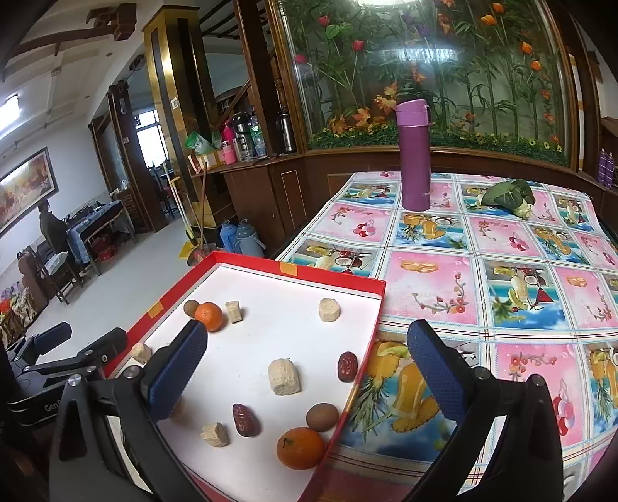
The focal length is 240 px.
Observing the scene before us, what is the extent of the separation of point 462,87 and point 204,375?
153.9cm

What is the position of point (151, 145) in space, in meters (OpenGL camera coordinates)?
(-3.290, 2.334, -3.910)

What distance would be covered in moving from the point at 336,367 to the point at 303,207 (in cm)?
148.8

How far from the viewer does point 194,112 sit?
5.435ft

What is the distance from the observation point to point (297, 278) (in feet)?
1.005

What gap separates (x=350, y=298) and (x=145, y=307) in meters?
1.954

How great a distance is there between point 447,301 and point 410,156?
0.287 m

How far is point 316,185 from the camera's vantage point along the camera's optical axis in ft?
5.005

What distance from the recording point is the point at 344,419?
0.141 m

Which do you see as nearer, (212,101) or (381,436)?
(381,436)

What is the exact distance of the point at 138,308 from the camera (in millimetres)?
1618

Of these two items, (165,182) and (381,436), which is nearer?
(381,436)

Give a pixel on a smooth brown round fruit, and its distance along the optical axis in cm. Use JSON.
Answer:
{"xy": [323, 417], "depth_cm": 14.9}

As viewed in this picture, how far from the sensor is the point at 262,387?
0.191 meters

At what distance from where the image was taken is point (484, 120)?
2.880ft

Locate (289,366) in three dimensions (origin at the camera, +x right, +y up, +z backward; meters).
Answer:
(-0.014, -0.095, -0.187)

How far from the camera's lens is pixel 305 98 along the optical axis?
128.0 centimetres
